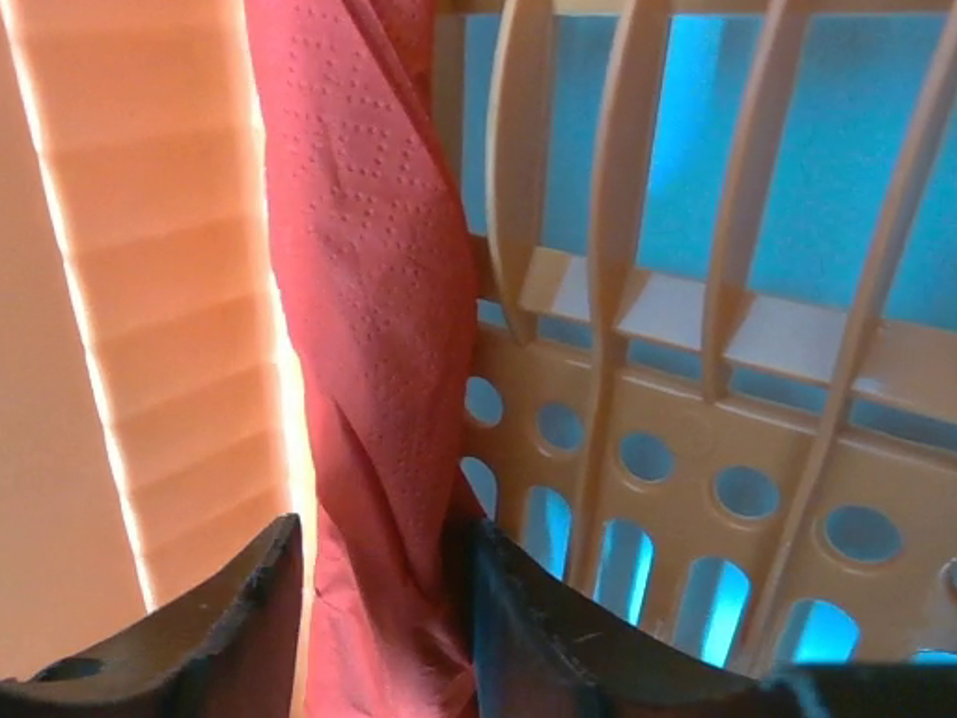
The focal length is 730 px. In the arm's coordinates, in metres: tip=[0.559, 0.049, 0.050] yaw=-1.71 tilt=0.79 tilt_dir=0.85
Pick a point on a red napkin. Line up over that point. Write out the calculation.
Red napkin: pixel (374, 420)
Where the gripper would land: (384, 525)
Offset right in the image ≈ 0.010 m
Offset up in the image ≈ 0.032 m
Image right, in the arm's axes = (cos(yaw), sin(yaw)) = (cos(-1.71), sin(-1.71)) = (-0.139, -0.990)
Image up, in the arm's axes = (-sin(yaw), cos(yaw)) = (0.990, -0.139)
Move = offset right × image right + offset up × image up = 0.010 × (-0.139, -0.990) + 0.032 × (0.990, -0.139) = (0.030, -0.014) m
New position = tip + move = (0.559, 0.049) + (0.030, -0.014) = (0.589, 0.035) m
Distance to move = √(0.030² + (-0.014)²) = 0.033 m
Lined up to begin with (within 0.02 m)? 0.033 ≥ 0.02, so no
